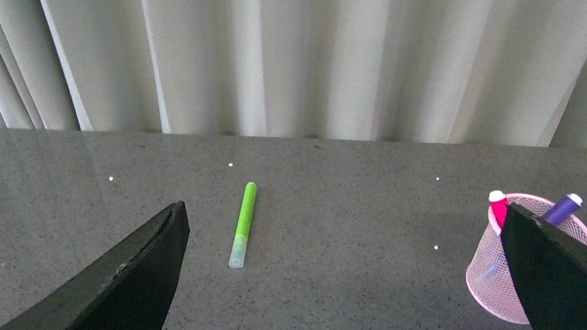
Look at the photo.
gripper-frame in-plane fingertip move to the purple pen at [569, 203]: right: 9.7 inches and down: 6.8 inches
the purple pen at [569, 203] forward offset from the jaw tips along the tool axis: 8.3 inches
